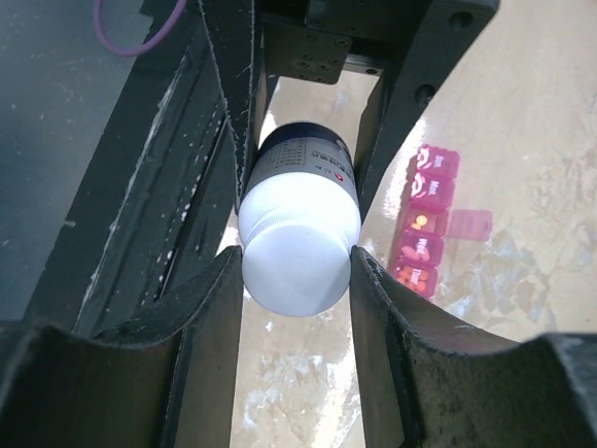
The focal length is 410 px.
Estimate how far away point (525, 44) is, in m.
0.435
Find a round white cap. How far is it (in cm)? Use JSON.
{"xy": [296, 262], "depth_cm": 14.2}
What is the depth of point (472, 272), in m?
0.391
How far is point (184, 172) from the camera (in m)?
0.406
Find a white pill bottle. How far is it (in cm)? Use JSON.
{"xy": [299, 211], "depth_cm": 14.4}
